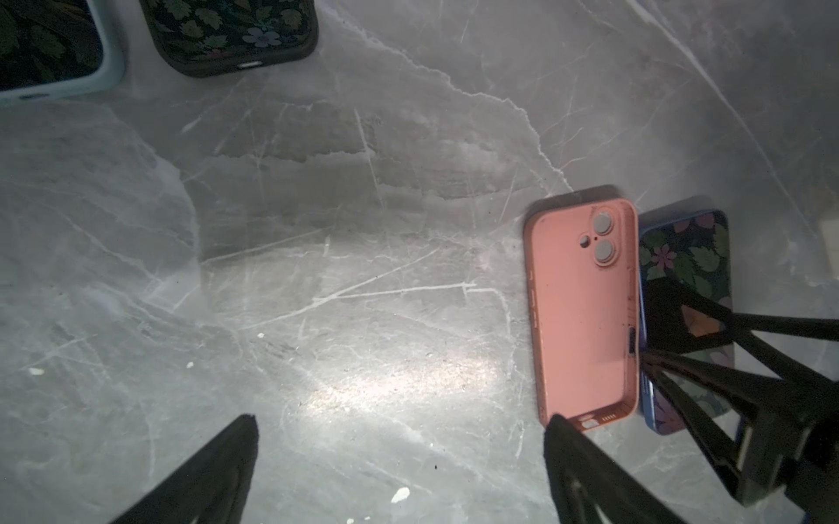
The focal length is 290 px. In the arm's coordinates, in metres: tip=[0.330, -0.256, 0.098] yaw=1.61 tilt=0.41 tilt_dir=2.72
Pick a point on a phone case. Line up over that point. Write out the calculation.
Phone case: at (584, 291)
Where the gripper would land: (372, 340)
Offset right in the image ≈ 0.147 m
Offset up in the image ≈ 0.022 m
Image right, in the arm's axes = (cos(yaw), sin(yaw)) = (cos(1.61), sin(1.61)) = (-0.039, 0.999)
Image up, in the arm's axes = (-sin(yaw), cos(yaw)) = (-0.999, -0.039)
Move = offset right · image right + offset up · image up = 0.147 · (-0.039, 0.999) + 0.022 · (-0.999, -0.039) = (-0.028, 0.146) m
New position = tip + move = (0.330, -0.256) + (-0.028, 0.146) = (0.302, -0.110) m
Distance to move = √((-0.028)² + 0.146²) = 0.149 m
Lined up already (within 0.02 m)? 0.149 ≥ 0.02, so no
